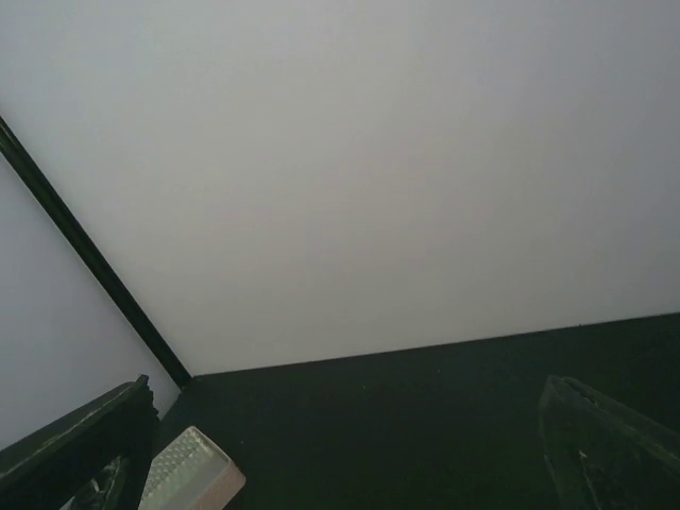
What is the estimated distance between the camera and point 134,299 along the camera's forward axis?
1.013 meters

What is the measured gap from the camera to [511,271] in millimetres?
687

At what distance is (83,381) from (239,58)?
2.416 feet

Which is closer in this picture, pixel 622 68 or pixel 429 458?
pixel 622 68

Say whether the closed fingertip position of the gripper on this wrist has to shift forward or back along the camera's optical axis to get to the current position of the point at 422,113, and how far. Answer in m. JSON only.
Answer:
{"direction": "forward", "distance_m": 0.502}

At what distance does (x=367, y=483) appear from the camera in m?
0.584

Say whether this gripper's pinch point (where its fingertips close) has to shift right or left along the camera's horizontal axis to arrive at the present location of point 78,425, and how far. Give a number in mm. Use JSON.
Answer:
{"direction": "left", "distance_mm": 46}

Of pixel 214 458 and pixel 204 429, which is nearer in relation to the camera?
pixel 214 458

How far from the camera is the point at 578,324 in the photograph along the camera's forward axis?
0.700 m

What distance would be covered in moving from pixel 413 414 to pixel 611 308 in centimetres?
36.4

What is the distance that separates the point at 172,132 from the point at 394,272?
46.7cm

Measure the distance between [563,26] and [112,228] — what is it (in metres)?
0.897

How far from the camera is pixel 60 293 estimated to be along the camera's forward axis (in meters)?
0.883

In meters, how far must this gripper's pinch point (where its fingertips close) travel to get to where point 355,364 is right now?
0.753

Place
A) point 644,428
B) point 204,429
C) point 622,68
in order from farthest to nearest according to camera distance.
point 204,429 → point 622,68 → point 644,428

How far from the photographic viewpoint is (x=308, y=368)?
88.2 cm

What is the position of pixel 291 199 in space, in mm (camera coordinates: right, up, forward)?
(-78, 101, 736)

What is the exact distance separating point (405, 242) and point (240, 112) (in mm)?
349

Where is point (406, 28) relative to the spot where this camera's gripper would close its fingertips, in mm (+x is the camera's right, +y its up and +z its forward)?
(91, 336, 452)

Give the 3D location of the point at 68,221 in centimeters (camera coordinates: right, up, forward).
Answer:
(-58.8, 7.6, 90.7)

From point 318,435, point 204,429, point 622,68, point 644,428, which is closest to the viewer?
point 644,428

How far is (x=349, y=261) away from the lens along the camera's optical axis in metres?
0.771

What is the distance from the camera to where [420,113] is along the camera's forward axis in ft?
1.962

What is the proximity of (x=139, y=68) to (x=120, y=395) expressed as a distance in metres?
0.750

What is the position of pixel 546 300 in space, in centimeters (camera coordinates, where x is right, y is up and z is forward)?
(35.5, -7.4, 69.5)

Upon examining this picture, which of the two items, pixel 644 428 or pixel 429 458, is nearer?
pixel 644 428

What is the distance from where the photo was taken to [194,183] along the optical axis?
77.8 cm
